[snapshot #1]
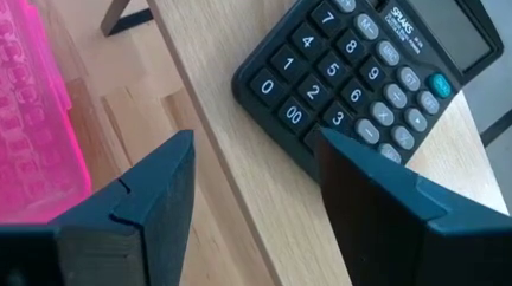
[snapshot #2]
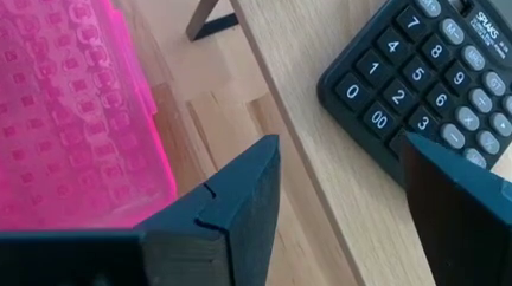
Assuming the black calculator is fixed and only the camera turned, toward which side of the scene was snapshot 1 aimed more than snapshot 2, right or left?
right
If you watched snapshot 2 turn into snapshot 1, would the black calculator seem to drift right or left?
left
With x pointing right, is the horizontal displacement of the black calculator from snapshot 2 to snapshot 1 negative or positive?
negative
